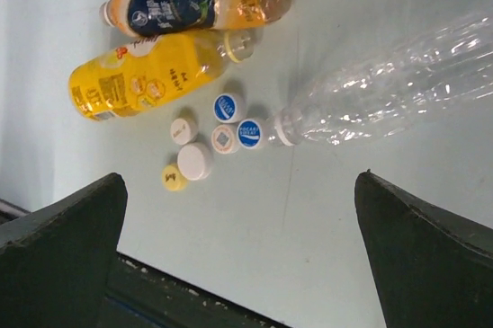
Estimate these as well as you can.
Question: Turn the image a quarter turn anticlockwise: which of the yellow cap @ 174,182 or the yellow bottle @ 156,68 is then nearer the left-hand edge?
Answer: The yellow bottle

Question: To push the yellow bottle @ 156,68 out of the shot without it ever being centred, should the camera turn right or left?
Answer: Right

Question: After a vertical cut through the gripper's center, which piece, left or right, should I keep to get rid of the yellow bottle @ 156,68?
Answer: Right

